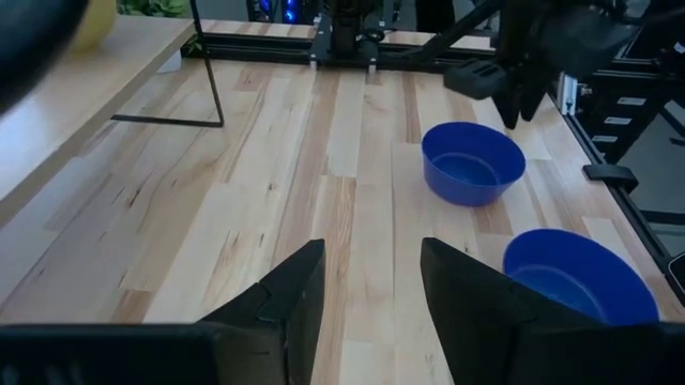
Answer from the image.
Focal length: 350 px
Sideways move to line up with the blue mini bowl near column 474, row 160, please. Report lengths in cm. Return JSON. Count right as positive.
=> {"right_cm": 16.6}
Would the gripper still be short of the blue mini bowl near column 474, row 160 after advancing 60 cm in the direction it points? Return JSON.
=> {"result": false}
